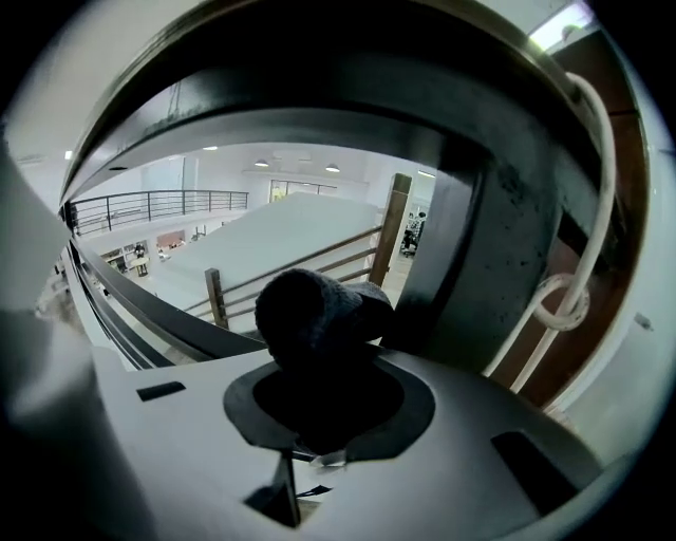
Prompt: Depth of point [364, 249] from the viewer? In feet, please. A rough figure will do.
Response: around 5 ft

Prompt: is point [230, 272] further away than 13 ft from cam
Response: no

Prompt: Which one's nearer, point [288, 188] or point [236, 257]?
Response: point [236, 257]

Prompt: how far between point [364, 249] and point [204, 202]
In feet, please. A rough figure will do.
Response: around 22 ft

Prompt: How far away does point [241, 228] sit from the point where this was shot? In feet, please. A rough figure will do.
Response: around 5 ft

